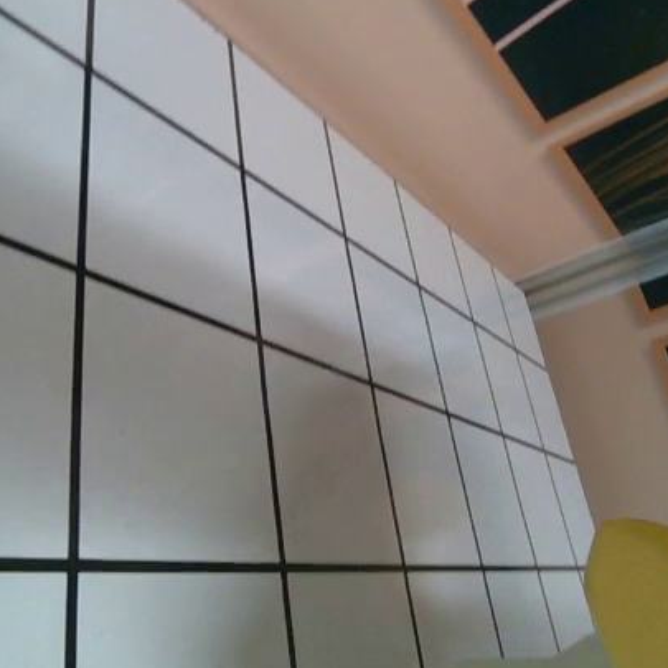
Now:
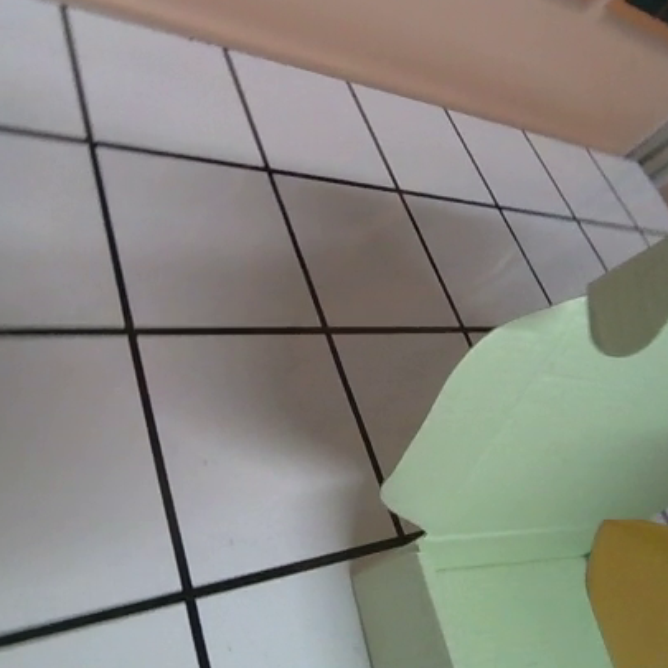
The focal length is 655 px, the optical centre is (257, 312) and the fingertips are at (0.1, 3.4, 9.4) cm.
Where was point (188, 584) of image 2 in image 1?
[75, 554]
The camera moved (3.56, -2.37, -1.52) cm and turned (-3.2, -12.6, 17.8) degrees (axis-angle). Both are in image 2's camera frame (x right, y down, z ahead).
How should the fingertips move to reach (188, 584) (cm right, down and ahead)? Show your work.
Same point in image 1: (75, 554)
Lens distortion: small
Without the rotation = (75, 554) rotated by (3.2, 12.6, -17.8) degrees = (296, 529)
Disparity in x = 296 - 188 = 108 px
Pixels from centre = 296 - 257 = 39 px
Depth = (focal length * move right - pixels from centre * move ahead) / disparity = (655 * 3.56 - 39 * (-1.52)) / 108 = (2331.8 - (-59.28)) / 108 = 2391.08 / 108 = 22.1 cm
Right of the camera = (x - centre x) * depth / focal length = (188 - 257) * 22.1 / 655 = -2.3 cm
Down from the camera = (y - centre y) * depth / focal length = (584 - 312) * 22.1 / 655 = 9.2 cm
From the fingertips = (right, down, depth) - fingertips = (-2.3, 9.2, 22.1) - (0.1, 3.4, 9.4) = (-2.4, 5.8, 12.7) cm
If I closed now, would that point be between the fingertips? no
